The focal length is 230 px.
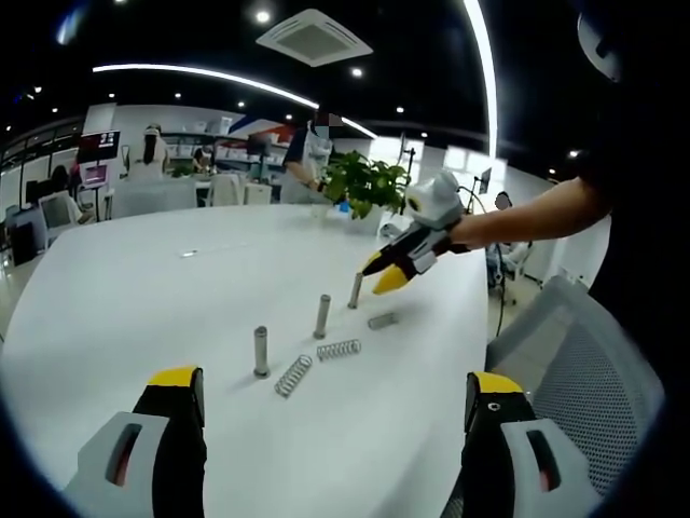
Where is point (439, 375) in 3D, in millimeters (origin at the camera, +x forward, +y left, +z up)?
(240, -120, -133)

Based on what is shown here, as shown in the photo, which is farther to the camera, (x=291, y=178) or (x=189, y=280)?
(x=291, y=178)

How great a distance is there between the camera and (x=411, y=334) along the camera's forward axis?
317 mm

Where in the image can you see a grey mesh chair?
(582,367)

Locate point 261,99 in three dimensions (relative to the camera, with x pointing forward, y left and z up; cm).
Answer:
(379.7, 175.9, 367.4)

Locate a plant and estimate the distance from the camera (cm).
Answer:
[367, 182], 82.3 cm

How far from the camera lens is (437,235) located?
308 mm

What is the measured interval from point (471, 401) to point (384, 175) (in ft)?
2.77

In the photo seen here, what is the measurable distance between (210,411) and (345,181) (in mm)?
830

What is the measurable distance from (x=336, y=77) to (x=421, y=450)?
14.405 ft

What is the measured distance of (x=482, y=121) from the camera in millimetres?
2953

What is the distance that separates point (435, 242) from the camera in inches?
11.96

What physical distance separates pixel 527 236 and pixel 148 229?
960 mm

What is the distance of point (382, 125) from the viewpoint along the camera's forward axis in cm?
440.0

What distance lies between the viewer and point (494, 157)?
11.645 feet

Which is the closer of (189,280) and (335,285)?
(189,280)

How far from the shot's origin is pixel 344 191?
86.6 cm

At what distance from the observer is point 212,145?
3.62m

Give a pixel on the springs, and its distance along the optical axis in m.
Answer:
[339, 349], 0.263 m

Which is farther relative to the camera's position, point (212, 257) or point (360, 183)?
point (360, 183)
